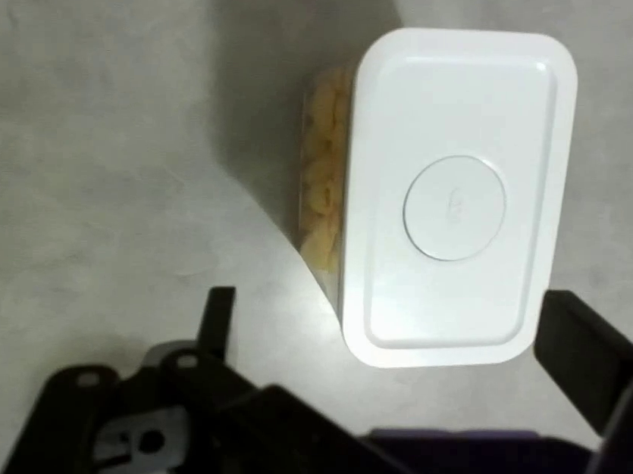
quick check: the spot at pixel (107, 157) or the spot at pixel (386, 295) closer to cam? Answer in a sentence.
Of the spot at pixel (107, 157) and the spot at pixel (386, 295), the one in front from the camera's view is the spot at pixel (386, 295).

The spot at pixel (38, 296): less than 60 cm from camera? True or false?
True

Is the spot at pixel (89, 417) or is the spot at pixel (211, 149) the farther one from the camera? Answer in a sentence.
Of the two, the spot at pixel (89, 417) and the spot at pixel (211, 149), the farther is the spot at pixel (211, 149).

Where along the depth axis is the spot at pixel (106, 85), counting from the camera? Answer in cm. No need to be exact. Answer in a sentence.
The distance from the camera to the spot at pixel (106, 85) comes out to 37 cm.

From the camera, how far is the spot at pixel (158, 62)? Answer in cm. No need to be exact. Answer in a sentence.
Measured from the camera, the spot at pixel (158, 62) is 37 cm away.

